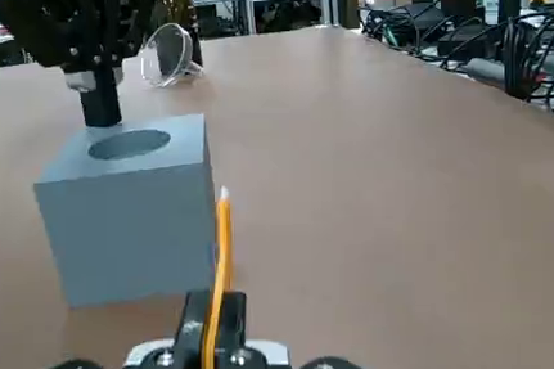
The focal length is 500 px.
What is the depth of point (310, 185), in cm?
41.1
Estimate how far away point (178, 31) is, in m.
0.86
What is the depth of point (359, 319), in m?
0.25
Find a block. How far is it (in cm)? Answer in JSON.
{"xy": [124, 194], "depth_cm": 26.0}
